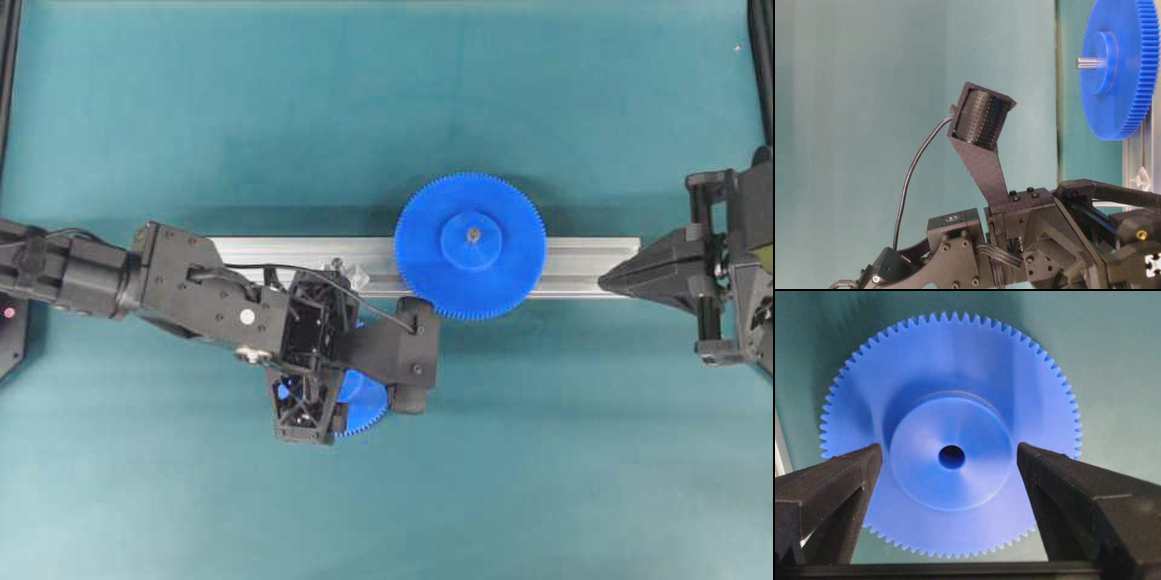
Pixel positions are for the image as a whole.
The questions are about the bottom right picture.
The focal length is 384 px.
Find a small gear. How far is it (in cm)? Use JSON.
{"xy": [950, 447], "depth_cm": 18.9}
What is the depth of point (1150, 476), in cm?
21.4
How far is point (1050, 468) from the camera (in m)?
0.122
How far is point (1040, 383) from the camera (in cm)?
17.9
